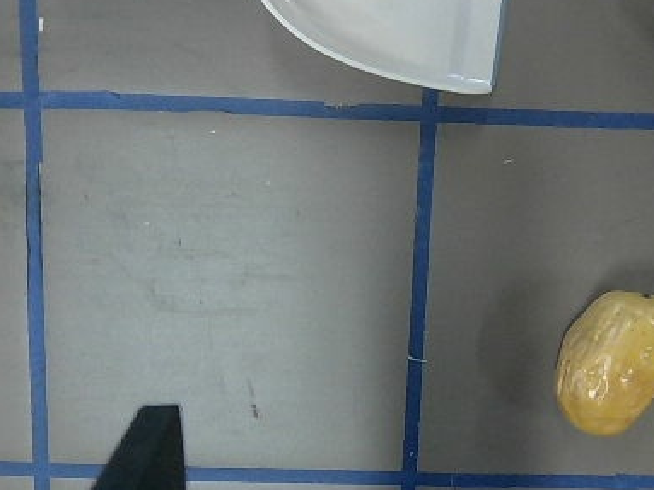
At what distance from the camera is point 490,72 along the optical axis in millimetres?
479

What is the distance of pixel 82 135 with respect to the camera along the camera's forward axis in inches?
19.00

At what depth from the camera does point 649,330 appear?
45.4 cm

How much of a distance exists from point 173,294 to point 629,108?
0.306 m

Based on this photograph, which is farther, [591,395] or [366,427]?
[366,427]

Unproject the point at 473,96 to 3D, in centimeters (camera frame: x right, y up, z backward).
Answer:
(9.0, 9.1, -48.2)

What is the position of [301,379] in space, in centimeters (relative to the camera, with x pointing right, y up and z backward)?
(-1.6, -8.5, -49.7)

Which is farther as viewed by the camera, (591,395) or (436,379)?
(436,379)

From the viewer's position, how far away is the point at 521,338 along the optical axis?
0.495 m

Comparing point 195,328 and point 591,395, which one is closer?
point 591,395

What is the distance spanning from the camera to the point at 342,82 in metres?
0.481

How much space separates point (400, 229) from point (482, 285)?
6.3 centimetres

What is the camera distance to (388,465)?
0.502 metres

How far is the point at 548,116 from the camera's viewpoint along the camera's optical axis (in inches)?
18.99

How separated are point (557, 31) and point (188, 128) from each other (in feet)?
0.765

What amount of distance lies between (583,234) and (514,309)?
64 mm

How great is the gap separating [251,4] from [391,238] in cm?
16.5

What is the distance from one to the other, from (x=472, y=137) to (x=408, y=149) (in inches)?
1.57

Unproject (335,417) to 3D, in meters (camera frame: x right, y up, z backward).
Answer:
(0.006, -0.109, -0.499)

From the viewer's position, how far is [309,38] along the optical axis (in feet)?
1.493

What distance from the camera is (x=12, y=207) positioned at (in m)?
0.485
